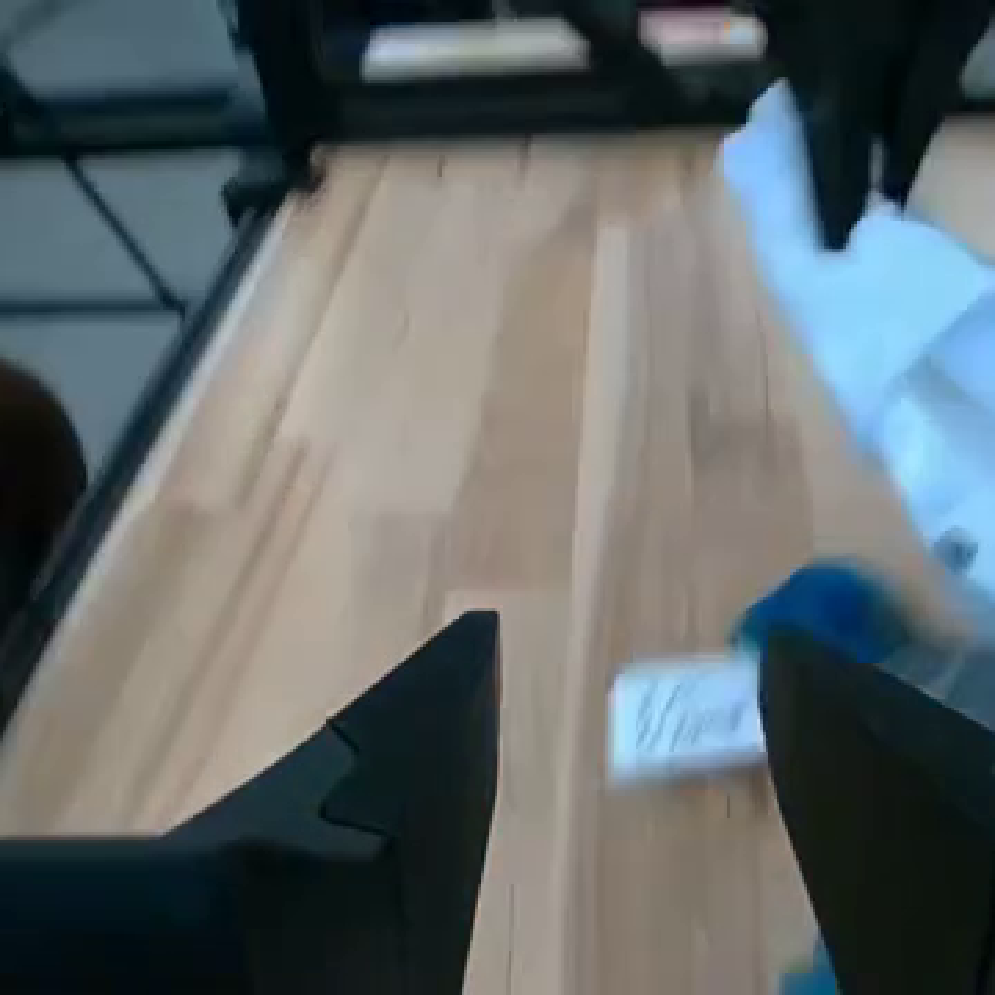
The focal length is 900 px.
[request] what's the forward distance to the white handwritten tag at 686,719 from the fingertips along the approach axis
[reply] Around 13.0cm to go.
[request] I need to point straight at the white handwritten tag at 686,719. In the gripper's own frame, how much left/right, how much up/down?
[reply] The alignment correction needed for the white handwritten tag at 686,719 in the gripper's own frame is 2.9cm right and 9.8cm down.
